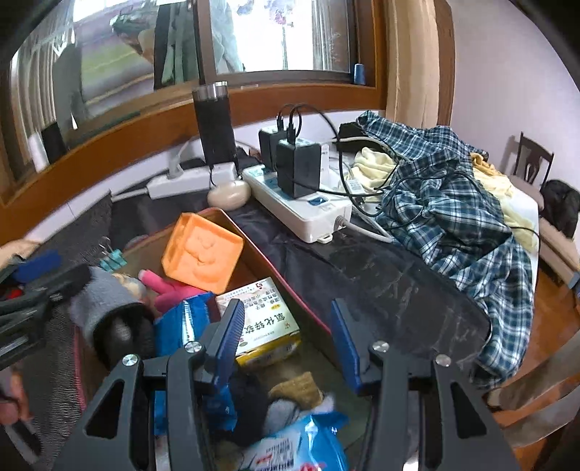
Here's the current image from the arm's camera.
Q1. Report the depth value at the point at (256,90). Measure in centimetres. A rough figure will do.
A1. 53 cm

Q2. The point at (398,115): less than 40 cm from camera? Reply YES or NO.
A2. NO

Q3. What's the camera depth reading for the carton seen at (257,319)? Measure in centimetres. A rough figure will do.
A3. 14 cm

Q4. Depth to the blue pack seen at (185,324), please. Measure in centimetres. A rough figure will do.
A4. 12 cm

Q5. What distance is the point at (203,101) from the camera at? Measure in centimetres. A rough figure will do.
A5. 33 cm

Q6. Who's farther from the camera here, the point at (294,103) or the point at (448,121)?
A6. the point at (448,121)

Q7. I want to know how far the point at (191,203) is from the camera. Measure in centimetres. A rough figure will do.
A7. 35 cm

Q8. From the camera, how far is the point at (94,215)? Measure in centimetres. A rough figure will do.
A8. 35 cm

